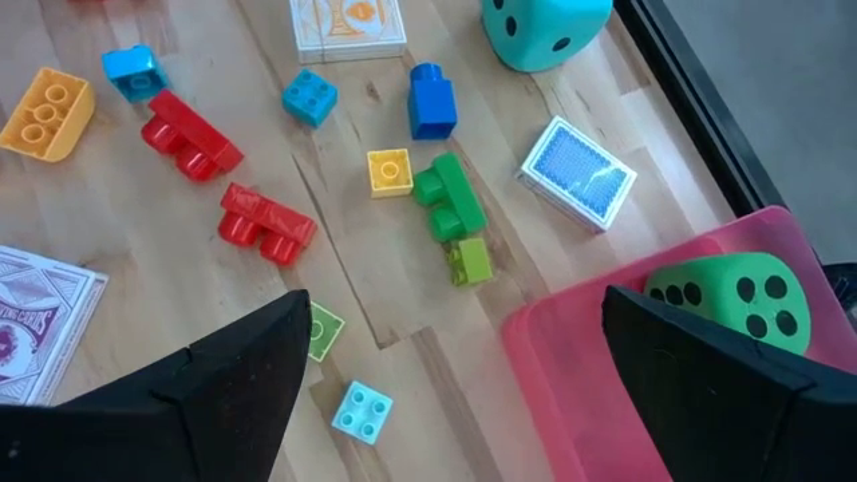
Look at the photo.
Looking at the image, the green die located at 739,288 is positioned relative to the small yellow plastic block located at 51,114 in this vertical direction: down.
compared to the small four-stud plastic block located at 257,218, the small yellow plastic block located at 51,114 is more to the left in this shot.
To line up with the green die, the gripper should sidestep right.
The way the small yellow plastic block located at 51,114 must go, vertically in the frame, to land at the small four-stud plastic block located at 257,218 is down.
